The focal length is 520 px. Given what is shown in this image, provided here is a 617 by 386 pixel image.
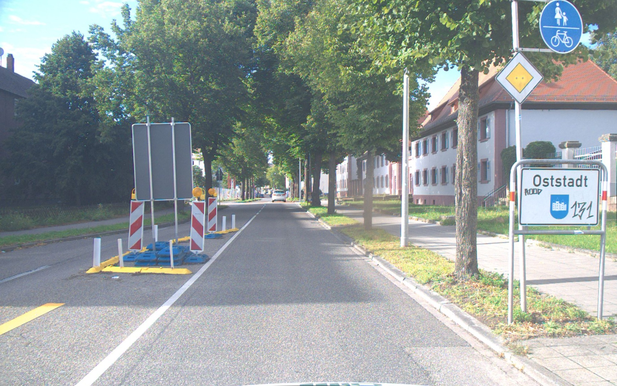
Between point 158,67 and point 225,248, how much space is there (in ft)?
47.1

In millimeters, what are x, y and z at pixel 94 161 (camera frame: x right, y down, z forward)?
(-15526, -1921, 36723)

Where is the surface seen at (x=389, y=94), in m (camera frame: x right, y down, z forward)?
(2.38, -2.84, 16.25)

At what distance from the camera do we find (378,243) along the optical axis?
13913 millimetres

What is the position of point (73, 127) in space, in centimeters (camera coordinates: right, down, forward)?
(-1640, -402, 3540)

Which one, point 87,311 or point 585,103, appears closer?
point 87,311

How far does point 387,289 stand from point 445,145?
42.2 metres

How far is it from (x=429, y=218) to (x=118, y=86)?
17.6 m

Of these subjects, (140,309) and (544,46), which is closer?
(544,46)

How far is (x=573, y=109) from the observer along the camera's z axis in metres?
36.6

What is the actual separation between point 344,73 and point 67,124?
26.3 metres

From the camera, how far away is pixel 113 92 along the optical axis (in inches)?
1025

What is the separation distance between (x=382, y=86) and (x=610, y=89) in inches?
1125

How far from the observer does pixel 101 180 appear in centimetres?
3697

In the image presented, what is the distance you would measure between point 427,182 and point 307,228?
34.6m

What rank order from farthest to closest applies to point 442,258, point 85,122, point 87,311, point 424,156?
point 424,156
point 85,122
point 442,258
point 87,311

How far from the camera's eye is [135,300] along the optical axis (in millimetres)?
7211

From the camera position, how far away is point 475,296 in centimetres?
687

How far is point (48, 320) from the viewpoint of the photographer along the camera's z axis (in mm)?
6112

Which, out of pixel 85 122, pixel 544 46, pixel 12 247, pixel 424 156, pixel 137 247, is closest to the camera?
pixel 544 46

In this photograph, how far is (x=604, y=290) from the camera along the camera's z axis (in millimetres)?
7229

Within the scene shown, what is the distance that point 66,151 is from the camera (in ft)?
123

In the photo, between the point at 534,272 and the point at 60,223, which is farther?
the point at 60,223
